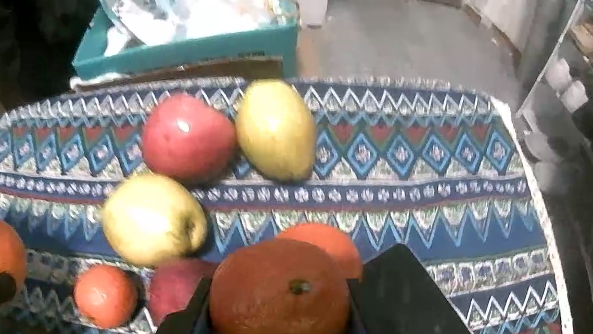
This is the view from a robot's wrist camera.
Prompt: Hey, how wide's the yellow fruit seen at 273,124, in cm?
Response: Something like 6.0 cm.

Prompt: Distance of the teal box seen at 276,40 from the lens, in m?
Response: Roughly 0.423 m.

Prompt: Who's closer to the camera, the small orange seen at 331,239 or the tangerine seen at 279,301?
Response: The tangerine is closer.

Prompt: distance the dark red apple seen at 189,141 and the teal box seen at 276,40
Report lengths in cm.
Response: Around 28.9 cm.

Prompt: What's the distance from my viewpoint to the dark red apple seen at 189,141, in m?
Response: Maybe 0.218 m.

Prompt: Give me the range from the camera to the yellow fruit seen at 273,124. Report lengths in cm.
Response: 22.9 cm from the camera.

